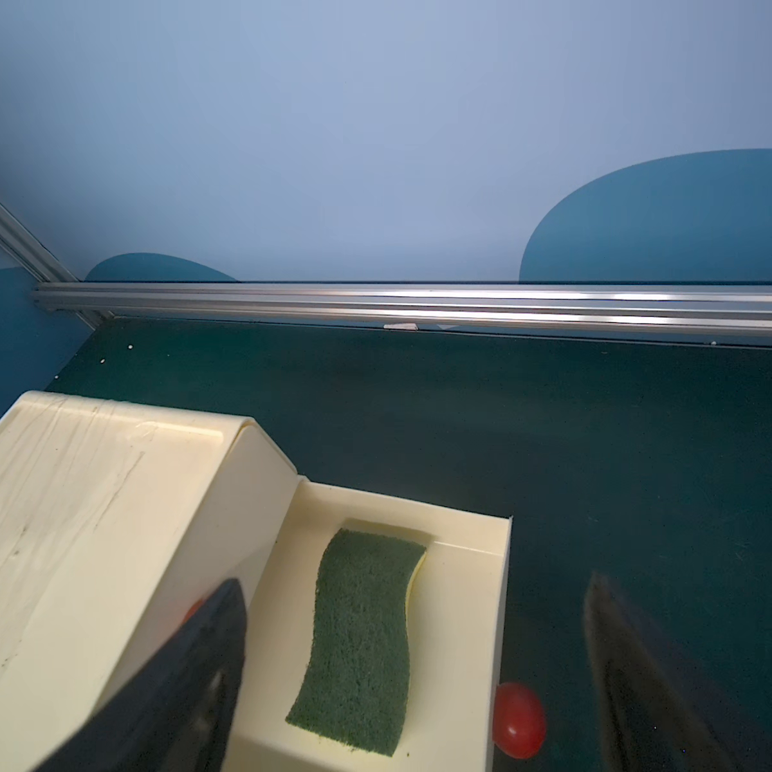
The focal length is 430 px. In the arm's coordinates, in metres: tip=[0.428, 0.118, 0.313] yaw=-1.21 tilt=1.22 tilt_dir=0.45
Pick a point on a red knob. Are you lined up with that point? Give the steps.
Red knob: pixel (520, 718)
Going straight down, the gripper lands at: (495, 719)
Offset right in the image ~ 0.014 m
Offset up in the image ~ 0.000 m
Image right, in the arm's axes = (cos(yaw), sin(yaw)) = (cos(-1.21), sin(-1.21)) = (0.353, -0.936)
Image up, in the arm's axes = (-sin(yaw), cos(yaw)) = (0.936, 0.353)
Move = offset right * image right + offset up * image up = 0.014 * (0.353, -0.936) + 0.000 * (0.936, 0.353) = (0.005, -0.013) m
Goal = tip + move = (0.428, 0.118) + (0.005, -0.013) = (0.433, 0.105) m
Distance to move = sqrt(0.005**2 + (-0.013)**2) = 0.014 m
Lined up (within 0.02 m)? 0.014 < 0.02, so yes
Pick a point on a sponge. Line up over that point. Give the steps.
Sponge: pixel (363, 634)
Going straight down, the gripper lands at: (495, 719)
Offset right in the image ~ -0.080 m
Offset up in the image ~ 0.043 m
Image right, in the arm's axes = (cos(yaw), sin(yaw)) = (cos(-1.21), sin(-1.21)) = (0.353, -0.936)
Image up, in the arm's axes = (-sin(yaw), cos(yaw)) = (0.936, 0.353)
Move = offset right * image right + offset up * image up = -0.080 * (0.353, -0.936) + 0.043 * (0.936, 0.353) = (0.012, 0.090) m
Goal = tip + move = (0.428, 0.118) + (0.012, 0.090) = (0.440, 0.208) m
Distance to move = sqrt(0.012**2 + 0.090**2) = 0.091 m
Already lined up (within 0.02 m)? 0.091 >= 0.02, so no
